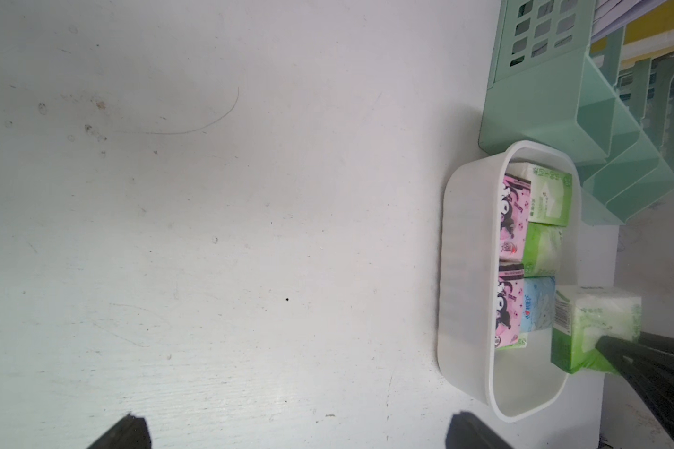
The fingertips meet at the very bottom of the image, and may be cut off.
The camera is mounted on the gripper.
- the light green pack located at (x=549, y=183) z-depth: 12.6 inches
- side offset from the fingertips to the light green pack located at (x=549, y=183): 9.9 inches right
